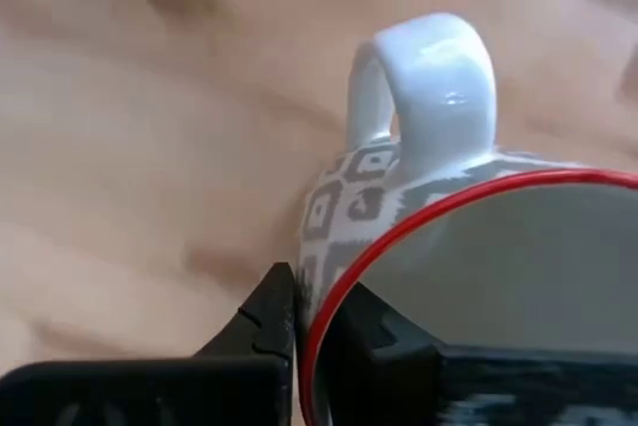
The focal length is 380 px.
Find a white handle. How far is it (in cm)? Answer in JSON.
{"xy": [421, 66], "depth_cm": 7.3}
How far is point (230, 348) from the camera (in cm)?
6.1
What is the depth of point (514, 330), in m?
0.11
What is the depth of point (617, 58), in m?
0.17
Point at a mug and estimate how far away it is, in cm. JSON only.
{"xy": [481, 231], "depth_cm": 10.5}
